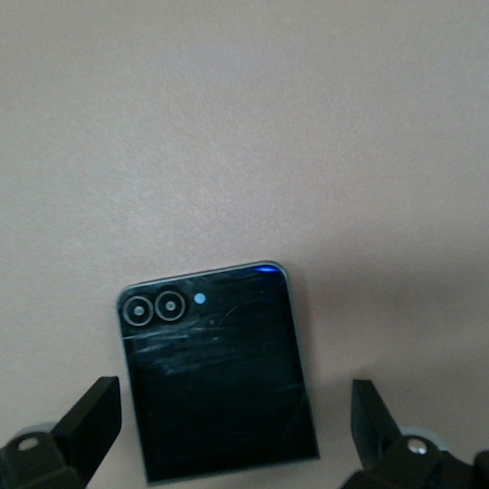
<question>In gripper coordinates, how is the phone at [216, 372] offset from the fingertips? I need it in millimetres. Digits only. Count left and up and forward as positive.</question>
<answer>[9, 8, -2]</answer>
